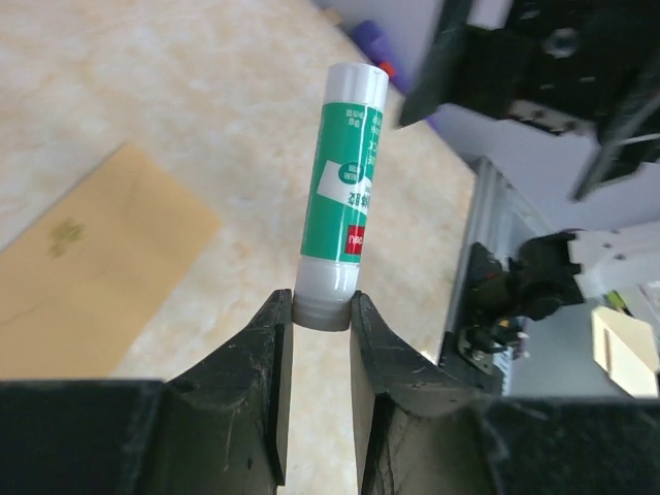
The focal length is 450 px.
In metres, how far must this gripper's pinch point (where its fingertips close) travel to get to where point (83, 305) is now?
0.252

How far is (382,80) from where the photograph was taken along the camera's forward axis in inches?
5.37

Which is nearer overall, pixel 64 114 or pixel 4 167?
pixel 4 167

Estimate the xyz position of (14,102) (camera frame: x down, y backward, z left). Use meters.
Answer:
(-0.115, -0.345, 0.251)

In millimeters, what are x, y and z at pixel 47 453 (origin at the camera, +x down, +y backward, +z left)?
(14, -30, 20)

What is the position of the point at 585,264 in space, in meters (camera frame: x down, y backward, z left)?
(0.019, -0.506, -0.287)

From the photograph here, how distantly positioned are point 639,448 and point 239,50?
1.872 ft

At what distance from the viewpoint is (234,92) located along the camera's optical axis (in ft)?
1.632

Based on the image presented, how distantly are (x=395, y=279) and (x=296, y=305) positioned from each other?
423mm

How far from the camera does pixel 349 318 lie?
142 mm

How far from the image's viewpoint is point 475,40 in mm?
273

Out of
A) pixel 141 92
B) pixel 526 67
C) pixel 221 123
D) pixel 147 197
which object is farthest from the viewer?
pixel 221 123

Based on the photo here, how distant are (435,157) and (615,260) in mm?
316

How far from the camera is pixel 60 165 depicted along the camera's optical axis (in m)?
0.350

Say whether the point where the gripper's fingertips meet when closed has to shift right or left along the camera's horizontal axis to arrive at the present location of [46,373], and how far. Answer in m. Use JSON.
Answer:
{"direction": "left", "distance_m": 0.189}

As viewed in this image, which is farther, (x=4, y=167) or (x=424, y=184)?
(x=424, y=184)

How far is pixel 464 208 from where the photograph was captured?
0.721m

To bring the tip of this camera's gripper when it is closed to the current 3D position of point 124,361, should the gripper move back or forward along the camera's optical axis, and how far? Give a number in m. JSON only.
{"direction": "forward", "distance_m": 0.179}

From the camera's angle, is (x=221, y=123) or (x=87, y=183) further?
(x=221, y=123)

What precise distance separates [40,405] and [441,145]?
0.770 m

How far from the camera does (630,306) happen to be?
3.093 ft

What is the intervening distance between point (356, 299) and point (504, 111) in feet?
0.674

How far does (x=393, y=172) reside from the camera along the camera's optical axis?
0.632 m

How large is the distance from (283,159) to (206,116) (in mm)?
95

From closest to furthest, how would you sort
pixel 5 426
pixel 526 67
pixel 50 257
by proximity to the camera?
pixel 5 426
pixel 526 67
pixel 50 257

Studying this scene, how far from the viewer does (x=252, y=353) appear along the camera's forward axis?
0.091m

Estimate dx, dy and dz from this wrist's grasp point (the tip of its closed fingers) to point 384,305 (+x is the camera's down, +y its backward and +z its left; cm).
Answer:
(4.9, -37.5, -6.7)
